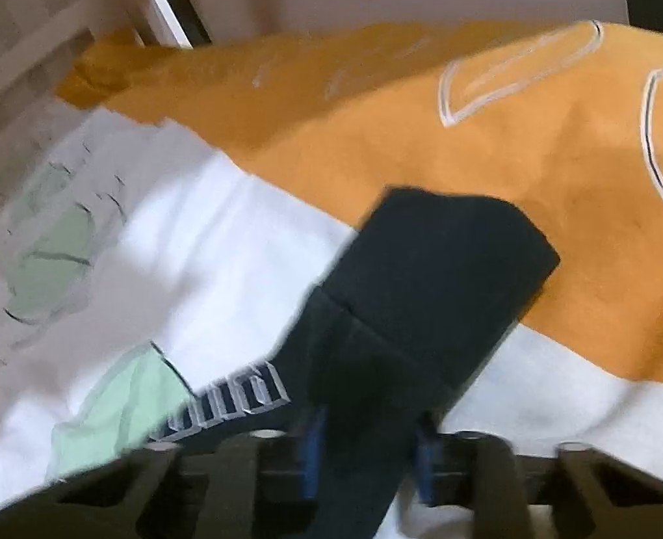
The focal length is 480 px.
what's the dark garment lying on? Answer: patterned bedding-like fabric
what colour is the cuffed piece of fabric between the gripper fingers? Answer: It's black, or a very dark grey.
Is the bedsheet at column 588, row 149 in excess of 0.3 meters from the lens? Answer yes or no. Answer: No
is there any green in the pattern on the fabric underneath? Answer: Yes, there are pale green shapes on the white part.
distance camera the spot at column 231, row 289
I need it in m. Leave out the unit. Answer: 0.228
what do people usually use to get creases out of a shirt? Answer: an iron or a steamer
